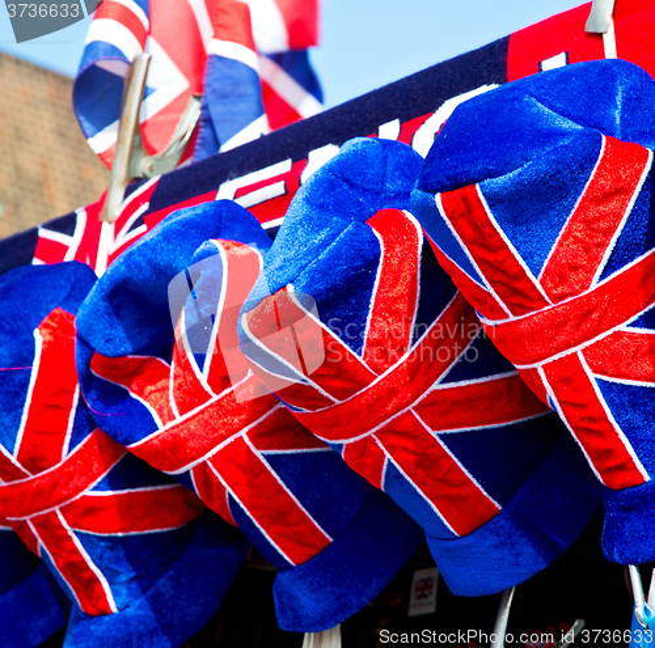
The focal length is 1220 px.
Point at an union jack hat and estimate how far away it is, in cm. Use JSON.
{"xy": [409, 375], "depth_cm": 77.1}
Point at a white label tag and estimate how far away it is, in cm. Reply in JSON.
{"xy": [423, 592], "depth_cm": 101.4}
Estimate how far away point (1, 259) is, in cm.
130.2
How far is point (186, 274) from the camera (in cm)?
86.2
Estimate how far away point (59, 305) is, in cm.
98.9
